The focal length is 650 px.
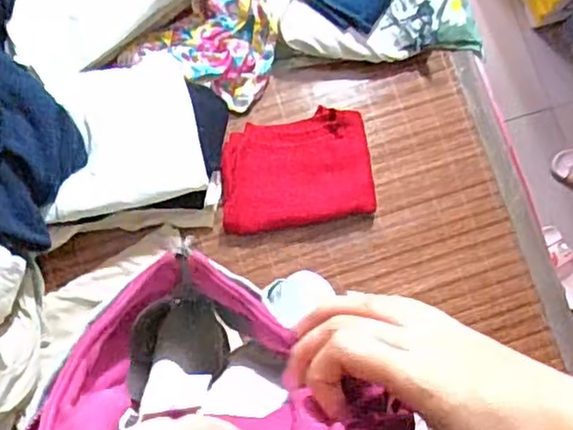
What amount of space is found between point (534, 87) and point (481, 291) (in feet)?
2.726

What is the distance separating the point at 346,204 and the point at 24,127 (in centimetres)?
62.3

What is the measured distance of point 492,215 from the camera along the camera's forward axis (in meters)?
1.374

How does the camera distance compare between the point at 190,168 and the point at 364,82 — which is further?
the point at 364,82

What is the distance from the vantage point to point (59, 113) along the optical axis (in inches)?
46.03

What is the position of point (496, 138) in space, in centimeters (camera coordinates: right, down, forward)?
(44.5, -16.2, 140.1)

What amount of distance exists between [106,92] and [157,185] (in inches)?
7.91

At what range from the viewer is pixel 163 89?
1.261m

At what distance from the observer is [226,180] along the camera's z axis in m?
1.303

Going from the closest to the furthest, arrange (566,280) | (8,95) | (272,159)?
(8,95) → (272,159) → (566,280)

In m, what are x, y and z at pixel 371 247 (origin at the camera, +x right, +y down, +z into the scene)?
(0.172, 0.067, 1.326)

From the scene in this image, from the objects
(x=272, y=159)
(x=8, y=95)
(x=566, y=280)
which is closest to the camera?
(x=8, y=95)

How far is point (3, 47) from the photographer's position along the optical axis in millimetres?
1188

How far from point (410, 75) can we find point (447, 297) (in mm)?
473

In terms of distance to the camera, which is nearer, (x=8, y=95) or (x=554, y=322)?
(x=8, y=95)

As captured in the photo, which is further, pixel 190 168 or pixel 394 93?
pixel 394 93

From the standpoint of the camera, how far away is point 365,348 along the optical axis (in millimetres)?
323

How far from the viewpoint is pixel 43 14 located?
120.8 cm

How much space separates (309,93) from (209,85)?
216 mm

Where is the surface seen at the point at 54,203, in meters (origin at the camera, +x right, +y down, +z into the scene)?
(-0.421, -0.021, 1.167)

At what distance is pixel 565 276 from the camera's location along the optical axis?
173.3cm

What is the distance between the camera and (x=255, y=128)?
130.1 centimetres

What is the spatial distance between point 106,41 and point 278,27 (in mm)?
336
